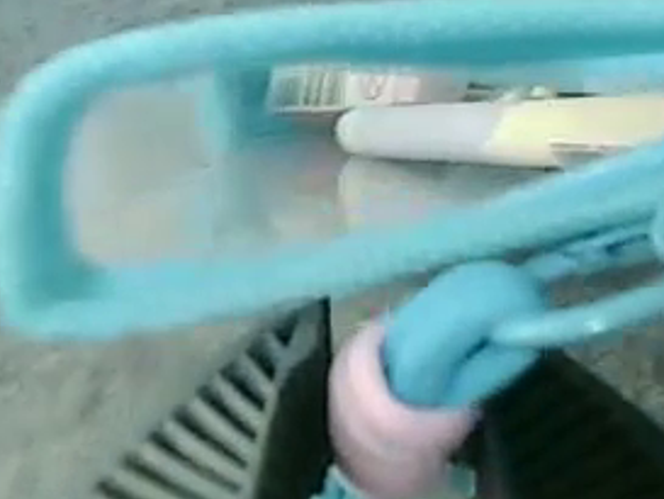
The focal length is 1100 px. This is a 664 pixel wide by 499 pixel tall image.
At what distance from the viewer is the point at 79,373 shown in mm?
287

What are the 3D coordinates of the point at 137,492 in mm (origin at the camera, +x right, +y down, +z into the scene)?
(-16, 20, 98)

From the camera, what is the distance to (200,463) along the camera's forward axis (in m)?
0.102

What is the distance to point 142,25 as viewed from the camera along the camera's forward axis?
38.4 cm

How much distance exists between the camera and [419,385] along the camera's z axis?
110mm

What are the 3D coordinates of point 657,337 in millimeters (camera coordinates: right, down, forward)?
(71, 20, 238)

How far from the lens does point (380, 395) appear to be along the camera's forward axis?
0.113 m

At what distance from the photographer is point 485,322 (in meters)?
0.108

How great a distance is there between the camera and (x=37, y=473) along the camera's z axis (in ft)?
0.888

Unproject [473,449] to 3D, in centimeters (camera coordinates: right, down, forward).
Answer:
(1.5, 2.1, 11.6)

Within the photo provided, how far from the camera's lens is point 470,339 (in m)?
0.109

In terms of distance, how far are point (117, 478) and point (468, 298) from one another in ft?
0.117

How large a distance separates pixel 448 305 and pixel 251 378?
0.85 inches

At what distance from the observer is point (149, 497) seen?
0.320ft
